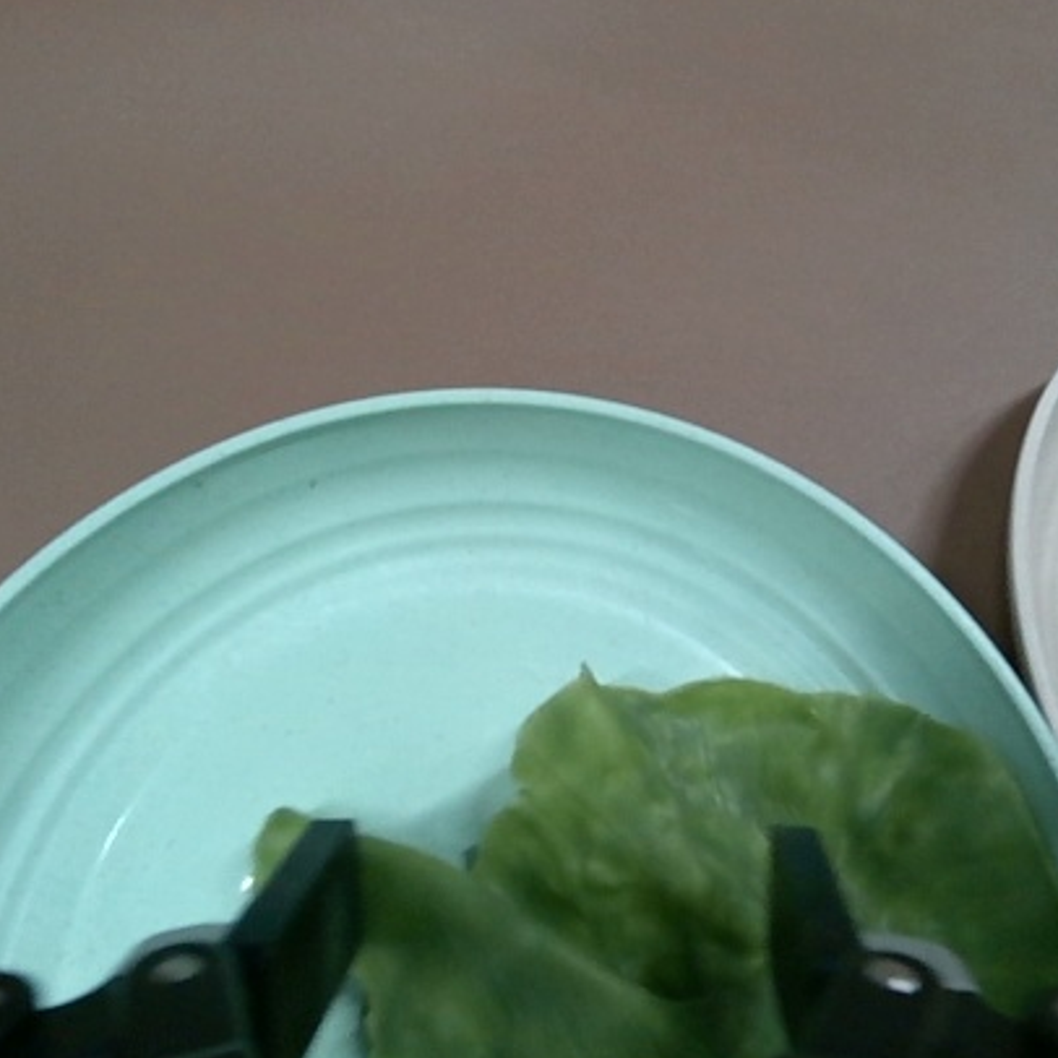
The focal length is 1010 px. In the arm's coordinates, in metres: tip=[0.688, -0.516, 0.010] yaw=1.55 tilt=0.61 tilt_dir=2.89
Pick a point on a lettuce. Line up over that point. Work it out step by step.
Lettuce: pixel (697, 897)
Going straight down, the gripper lands at: (562, 898)
Error right in the image ~ 0.020 m
Error up in the image ~ -0.002 m
Image right, in the arm's axes = (cos(yaw), sin(yaw)) = (cos(1.55), sin(1.55)) = (0.021, 1.000)
Image up, in the arm's axes = (-sin(yaw), cos(yaw)) = (-1.000, 0.021)
Move = error right * image right + error up * image up = 0.020 * (0.021, 1.000) + (-0.002) * (-1.000, 0.021) = (0.002, 0.020) m
Goal = tip + move = (0.688, -0.516) + (0.002, 0.020) = (0.690, -0.496) m
Distance to move = sqrt(0.002**2 + 0.020**2) = 0.02010 m
Lined up before moving (within 0.02 m)? 0.02010 >= 0.02, so no
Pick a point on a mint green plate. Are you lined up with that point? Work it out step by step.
Mint green plate: pixel (384, 637)
Going straight down, the gripper lands at: (562, 898)
Error right in the image ~ -0.033 m
Error up in the image ~ 0.045 m
Image right, in the arm's axes = (cos(yaw), sin(yaw)) = (cos(1.55), sin(1.55)) = (0.021, 1.000)
Image up, in the arm's axes = (-sin(yaw), cos(yaw)) = (-1.000, 0.021)
Move = error right * image right + error up * image up = -0.033 * (0.021, 1.000) + 0.045 * (-1.000, 0.021) = (-0.046, -0.032) m
Goal = tip + move = (0.688, -0.516) + (-0.046, -0.032) = (0.642, -0.548) m
Distance to move = sqrt((-0.046)**2 + (-0.032)**2) = 0.056 m
Lined up (within 0.02 m)? 0.056 >= 0.02, so no
